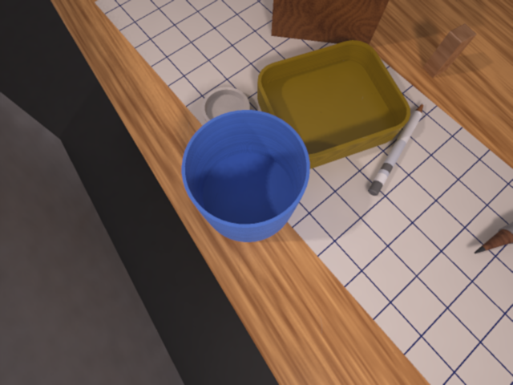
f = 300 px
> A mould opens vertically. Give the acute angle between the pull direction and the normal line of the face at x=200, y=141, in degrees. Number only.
89
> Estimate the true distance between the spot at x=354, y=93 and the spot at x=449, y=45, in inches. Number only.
4.0
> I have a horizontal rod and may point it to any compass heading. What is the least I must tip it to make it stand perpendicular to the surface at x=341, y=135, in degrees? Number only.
90
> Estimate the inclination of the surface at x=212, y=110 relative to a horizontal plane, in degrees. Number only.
1
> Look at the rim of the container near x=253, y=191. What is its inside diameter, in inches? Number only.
3.6
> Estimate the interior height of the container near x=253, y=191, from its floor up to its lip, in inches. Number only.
2.7
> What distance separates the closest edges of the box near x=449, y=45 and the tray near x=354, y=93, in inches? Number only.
2.5
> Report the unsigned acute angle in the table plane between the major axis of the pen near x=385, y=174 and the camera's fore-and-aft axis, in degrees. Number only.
33
